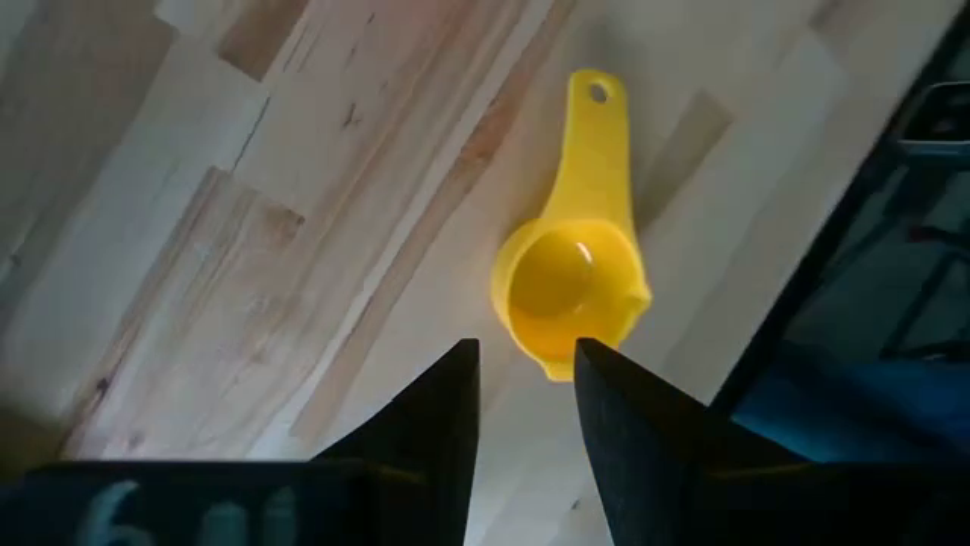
- How far laterally do the gripper fingers have to travel to be aligned with the yellow measuring cup located at 570,293? Reply in plain English.
- 34 millimetres to the right, approximately.
- Along the approach direction, how far is the yellow measuring cup located at 570,293 past the fingertips? Reply in plain English.
- 153 millimetres or so.
